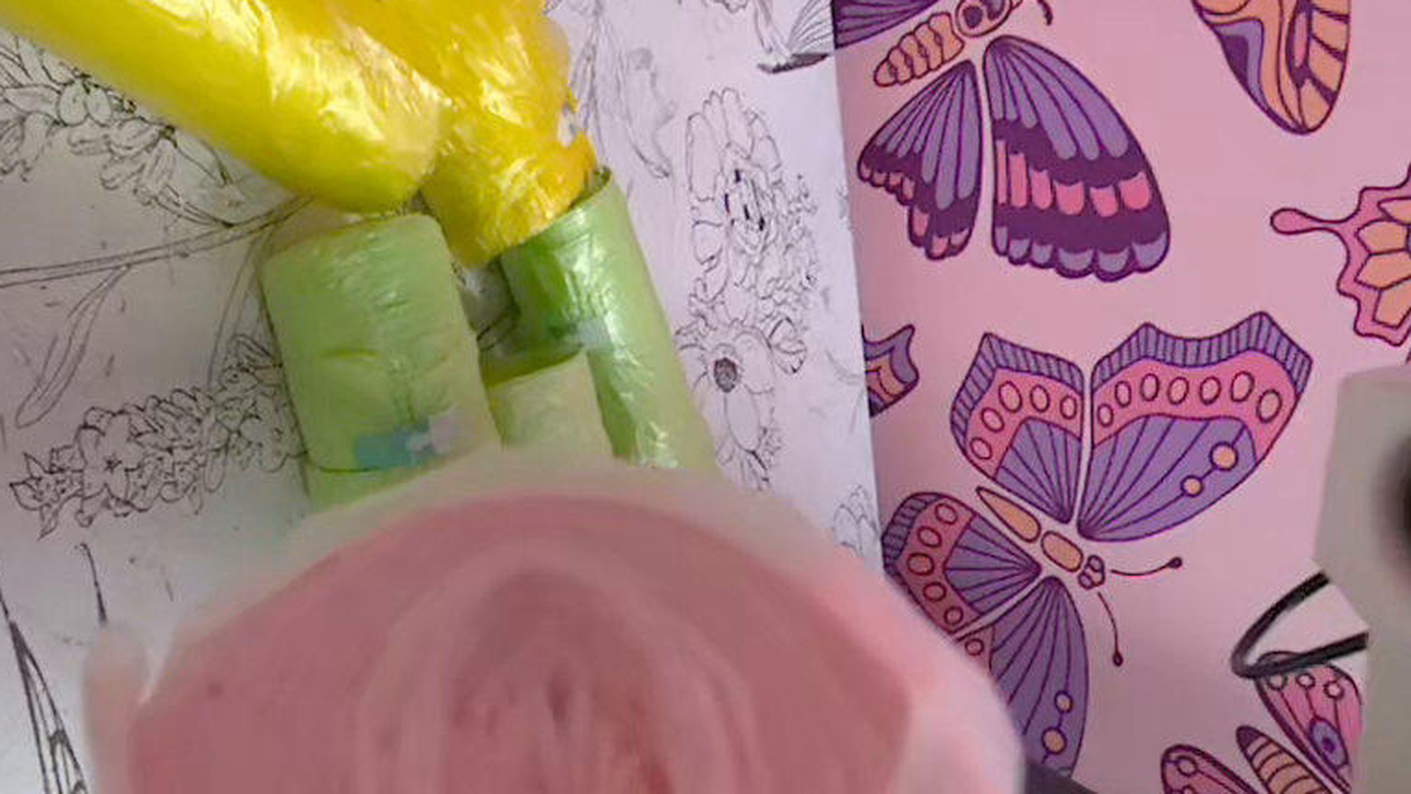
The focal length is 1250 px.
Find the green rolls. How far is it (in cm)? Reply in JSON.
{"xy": [387, 359], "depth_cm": 31.6}
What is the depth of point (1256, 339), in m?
0.64
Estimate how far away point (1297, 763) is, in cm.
63.2
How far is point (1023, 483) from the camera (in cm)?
71.0
